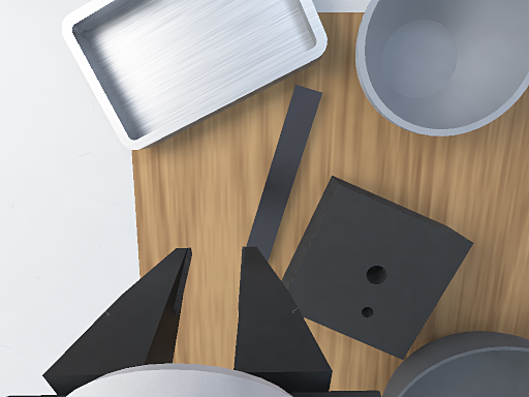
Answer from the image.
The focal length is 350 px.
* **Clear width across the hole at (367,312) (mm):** 9 millimeters
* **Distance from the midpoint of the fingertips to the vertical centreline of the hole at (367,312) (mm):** 121 millimeters
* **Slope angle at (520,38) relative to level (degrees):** 79°
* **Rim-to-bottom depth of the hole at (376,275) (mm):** 23 millimeters
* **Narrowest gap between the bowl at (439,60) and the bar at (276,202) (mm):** 31 millimeters
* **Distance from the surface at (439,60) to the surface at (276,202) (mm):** 159 millimeters
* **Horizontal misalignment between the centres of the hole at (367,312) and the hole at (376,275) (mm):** 30 millimeters
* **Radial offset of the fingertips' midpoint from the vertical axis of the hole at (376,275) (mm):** 108 millimeters
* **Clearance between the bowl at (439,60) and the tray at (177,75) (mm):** 20 millimeters
